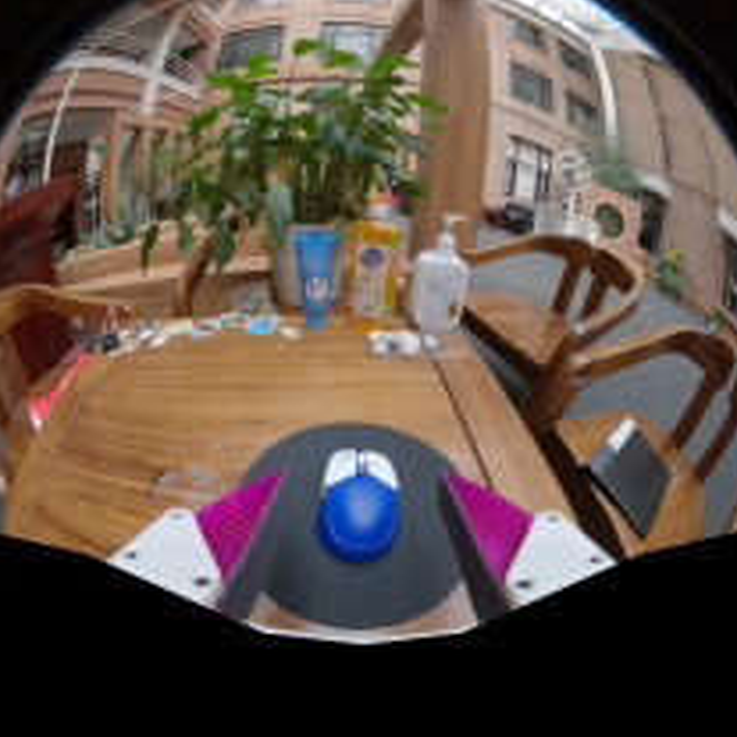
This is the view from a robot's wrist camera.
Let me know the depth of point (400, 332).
Maybe 49.6 cm.
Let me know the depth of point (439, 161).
Maybe 122.0 cm.
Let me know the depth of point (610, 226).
Maybe 475.8 cm.
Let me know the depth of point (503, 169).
Maybe 547.4 cm.
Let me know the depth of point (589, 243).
Maybe 97.0 cm.
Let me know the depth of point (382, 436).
Maybe 32.4 cm.
